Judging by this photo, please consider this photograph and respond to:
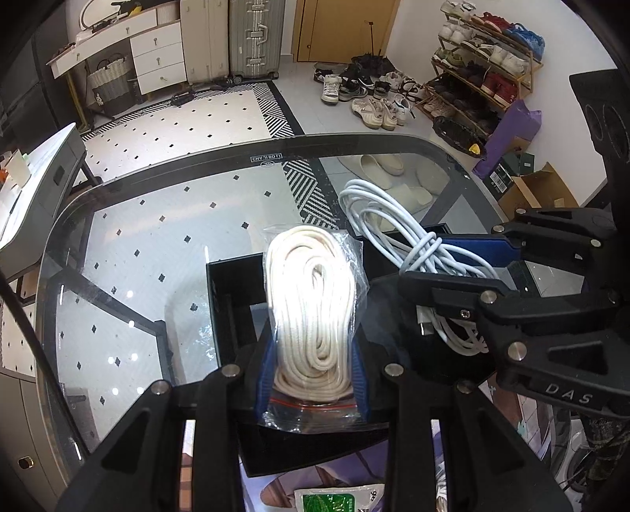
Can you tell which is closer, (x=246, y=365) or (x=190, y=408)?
(x=190, y=408)

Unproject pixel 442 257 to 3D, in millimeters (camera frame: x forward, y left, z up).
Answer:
(117, -69, 2)

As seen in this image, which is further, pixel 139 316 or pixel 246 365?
pixel 139 316

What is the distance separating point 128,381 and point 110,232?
544 mm

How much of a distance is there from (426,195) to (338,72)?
4.785 ft

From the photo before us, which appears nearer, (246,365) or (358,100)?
(246,365)

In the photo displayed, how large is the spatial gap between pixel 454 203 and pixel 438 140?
1.732ft

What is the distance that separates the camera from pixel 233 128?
0.99 meters

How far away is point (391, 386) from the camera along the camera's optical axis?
7.2cm

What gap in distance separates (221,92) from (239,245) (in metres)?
1.21

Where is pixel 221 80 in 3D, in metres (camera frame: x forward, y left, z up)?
(1.212, 0.622, 1.221)

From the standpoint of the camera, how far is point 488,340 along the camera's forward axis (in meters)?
0.07

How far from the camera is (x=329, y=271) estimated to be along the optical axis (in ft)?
0.39

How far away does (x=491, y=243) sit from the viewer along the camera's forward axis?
4.04 inches

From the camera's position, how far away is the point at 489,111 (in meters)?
1.01

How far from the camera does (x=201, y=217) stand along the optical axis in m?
0.74

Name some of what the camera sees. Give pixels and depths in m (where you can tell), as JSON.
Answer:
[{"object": "open black box", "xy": [221, 284], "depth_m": 0.147}, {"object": "shoe rack", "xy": [484, 66]}, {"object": "glass table", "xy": [157, 220]}, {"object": "green packet", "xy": [326, 500]}, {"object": "clear zip bag", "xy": [310, 307]}]

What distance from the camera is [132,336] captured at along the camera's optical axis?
52.9 centimetres
